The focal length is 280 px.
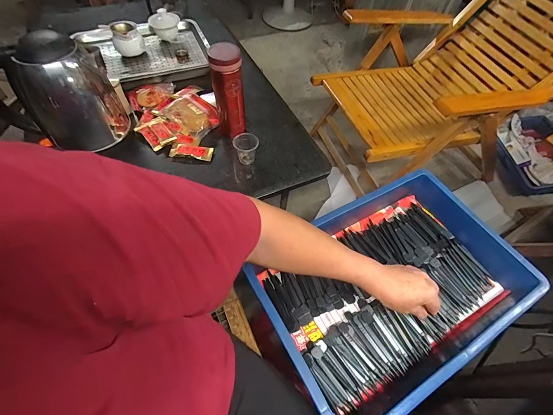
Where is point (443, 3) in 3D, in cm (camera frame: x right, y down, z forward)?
(73.0, -89.2, 122.6)

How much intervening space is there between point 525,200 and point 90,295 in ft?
5.421

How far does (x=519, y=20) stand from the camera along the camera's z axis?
0.998 m

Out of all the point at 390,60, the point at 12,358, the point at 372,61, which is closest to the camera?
the point at 12,358

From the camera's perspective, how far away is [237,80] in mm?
522

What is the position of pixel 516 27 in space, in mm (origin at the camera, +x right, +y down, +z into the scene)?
(858, -646, 1001)

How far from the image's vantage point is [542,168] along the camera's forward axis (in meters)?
1.290

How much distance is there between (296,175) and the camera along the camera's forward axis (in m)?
0.596

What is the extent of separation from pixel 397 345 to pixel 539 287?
0.809 feet

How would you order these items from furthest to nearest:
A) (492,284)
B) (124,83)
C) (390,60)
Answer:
(390,60) > (124,83) > (492,284)

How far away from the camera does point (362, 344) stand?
44.8cm

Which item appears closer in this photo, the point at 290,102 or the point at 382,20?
the point at 382,20

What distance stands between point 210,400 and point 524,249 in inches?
43.71

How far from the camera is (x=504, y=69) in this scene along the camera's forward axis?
1023mm

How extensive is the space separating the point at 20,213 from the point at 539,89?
1.208 m

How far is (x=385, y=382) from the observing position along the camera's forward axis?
0.423m

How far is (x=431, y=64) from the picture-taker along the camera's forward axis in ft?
3.823

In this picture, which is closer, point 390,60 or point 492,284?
point 492,284

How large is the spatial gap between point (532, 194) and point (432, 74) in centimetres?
70.4

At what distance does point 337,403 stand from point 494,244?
1.320 feet

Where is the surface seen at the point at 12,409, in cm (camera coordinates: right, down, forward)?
(-12.7, 9.7, 13.5)

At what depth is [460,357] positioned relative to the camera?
388mm
